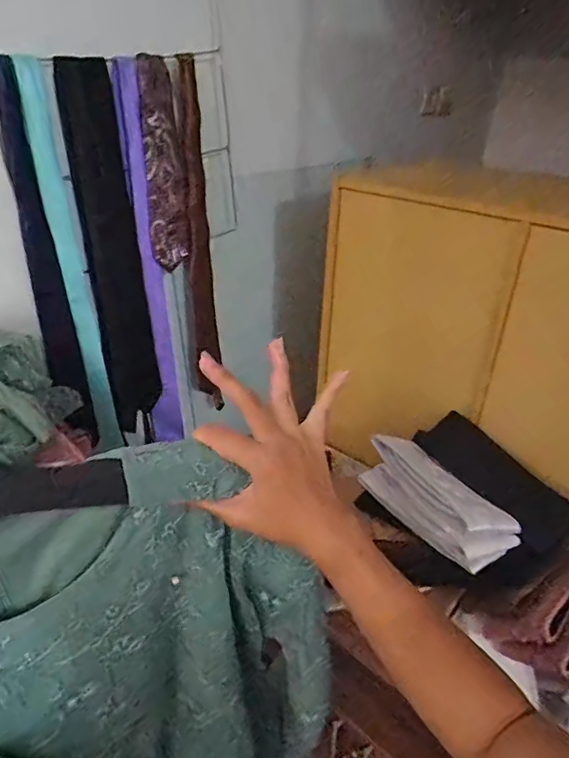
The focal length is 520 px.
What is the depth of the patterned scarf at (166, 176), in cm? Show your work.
Edges: (156, 56), (173, 270)
Real size: about 37.5 cm
Apparent size = sqrt((173 - 156)^2 + (270 - 56)^2) = 215 px
Distance = focal length * real size / apparent size = 520 * 37.5 / 215 = 90.7 cm
